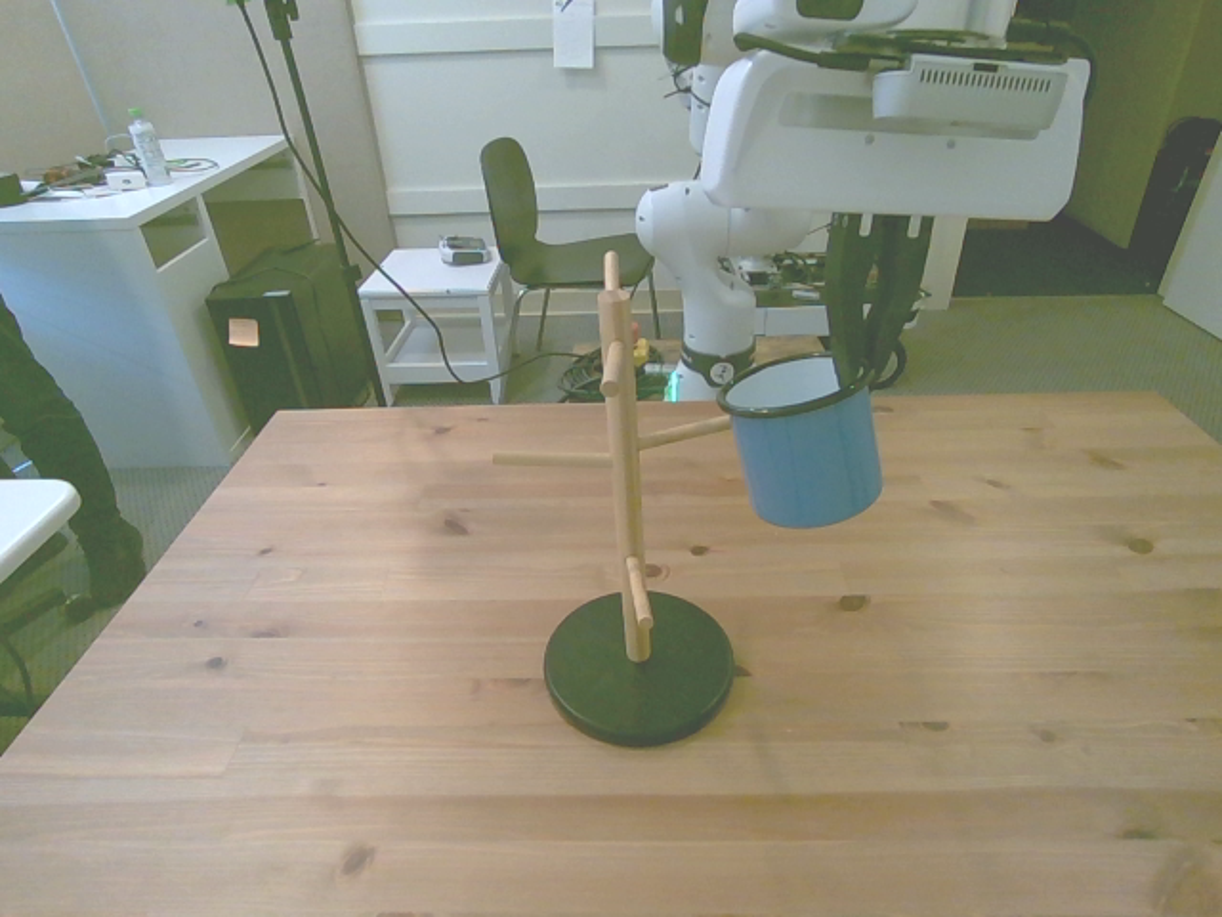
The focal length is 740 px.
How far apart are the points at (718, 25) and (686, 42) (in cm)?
3.6
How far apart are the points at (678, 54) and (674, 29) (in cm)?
3.0
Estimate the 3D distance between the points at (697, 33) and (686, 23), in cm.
1.5
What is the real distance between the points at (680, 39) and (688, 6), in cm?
3.2
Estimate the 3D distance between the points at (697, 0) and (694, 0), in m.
0.004
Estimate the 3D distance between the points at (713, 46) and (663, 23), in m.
0.056
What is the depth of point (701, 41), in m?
0.765
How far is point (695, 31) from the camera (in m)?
0.756
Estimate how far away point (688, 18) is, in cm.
74.7
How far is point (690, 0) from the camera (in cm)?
73.7
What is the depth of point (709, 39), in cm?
76.4
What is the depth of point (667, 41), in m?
0.776
